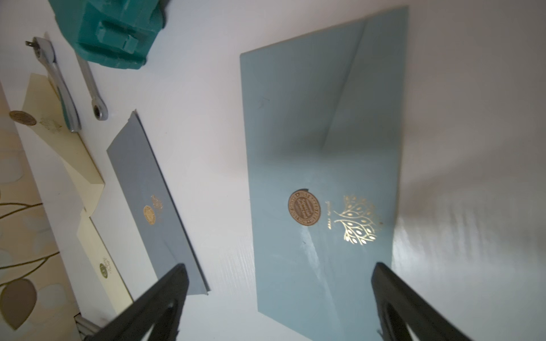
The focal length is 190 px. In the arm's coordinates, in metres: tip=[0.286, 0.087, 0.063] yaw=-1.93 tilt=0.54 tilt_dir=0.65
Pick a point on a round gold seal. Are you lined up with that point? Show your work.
Round gold seal: at (304, 207)
Spot straight below the gripper: (313, 225)
Gap right in the image ≈ -0.008 m
Gap up in the image ≈ 0.012 m
Image right, in the arm's axes = (cos(yaw), sin(yaw)) = (cos(-1.93), sin(-1.93)) = (-0.352, -0.936)
Image up, in the arm's axes = (-sin(yaw), cos(yaw)) = (0.936, -0.352)
Move = gap right × image right + gap up × image up = -0.008 × (-0.352, -0.936) + 0.012 × (0.936, -0.352) = (0.014, 0.003) m
Target = tip + move = (0.286, 0.087) + (0.014, 0.003) = (0.300, 0.090) m
Length of the move = √(0.014² + 0.003²) = 0.014 m
Lined up (within 0.02 m)? 0.014 < 0.02, so yes
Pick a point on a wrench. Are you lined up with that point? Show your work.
Wrench: at (99, 107)
Spot straight below the gripper: (313, 225)
Gap right in the image ≈ -0.301 m
Gap up in the image ≈ 0.093 m
Image right, in the arm's axes = (cos(yaw), sin(yaw)) = (cos(-1.93), sin(-1.93)) = (-0.352, -0.936)
Image up, in the arm's axes = (-sin(yaw), cos(yaw)) = (0.936, -0.352)
Move = gap right × image right + gap up × image up = -0.301 × (-0.352, -0.936) + 0.093 × (0.936, -0.352) = (0.193, 0.249) m
Target = tip + move = (0.286, 0.087) + (0.193, 0.249) = (0.479, 0.336) m
Length of the move = √(0.193² + 0.249²) = 0.315 m
Lined up (within 0.02 m)? 0.315 ≥ 0.02, so no
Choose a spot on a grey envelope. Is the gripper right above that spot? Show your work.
Grey envelope: at (131, 157)
Spot straight below the gripper: (313, 225)
Gap right in the image ≈ -0.250 m
Gap up in the image ≈ 0.032 m
Image right, in the arm's axes = (cos(yaw), sin(yaw)) = (cos(-1.93), sin(-1.93)) = (-0.352, -0.936)
Image up, in the arm's axes = (-sin(yaw), cos(yaw)) = (0.936, -0.352)
Move = gap right × image right + gap up × image up = -0.250 × (-0.352, -0.936) + 0.032 × (0.936, -0.352) = (0.118, 0.223) m
Target = tip + move = (0.286, 0.087) + (0.118, 0.223) = (0.404, 0.310) m
Length of the move = √(0.118² + 0.223²) = 0.252 m
Lined up (within 0.02 m)? 0.252 ≥ 0.02, so no
